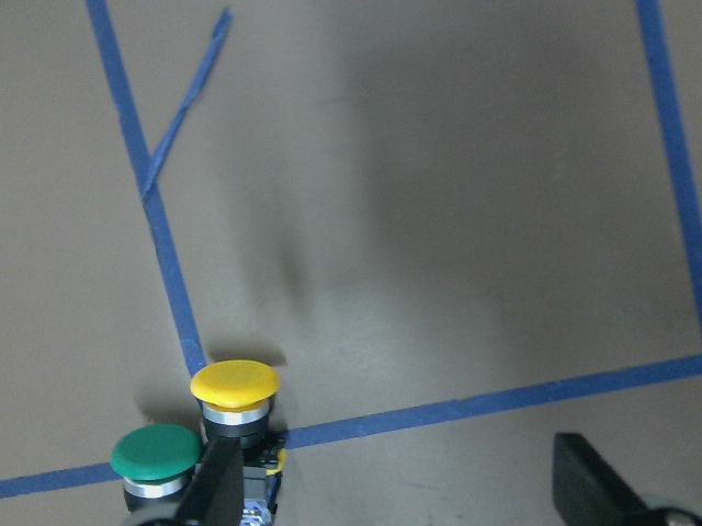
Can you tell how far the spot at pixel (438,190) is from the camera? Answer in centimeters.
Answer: Roughly 22.4 centimeters from the viewpoint.
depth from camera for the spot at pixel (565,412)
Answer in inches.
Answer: 9.2 inches.
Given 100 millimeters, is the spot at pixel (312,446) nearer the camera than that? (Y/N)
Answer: N
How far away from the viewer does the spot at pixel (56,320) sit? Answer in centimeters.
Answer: It's roughly 24.1 centimeters from the lens.
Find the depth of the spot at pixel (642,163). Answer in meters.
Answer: I'd estimate 0.218 meters.
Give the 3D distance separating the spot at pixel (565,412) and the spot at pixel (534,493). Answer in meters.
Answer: Around 0.042 meters, point to point.
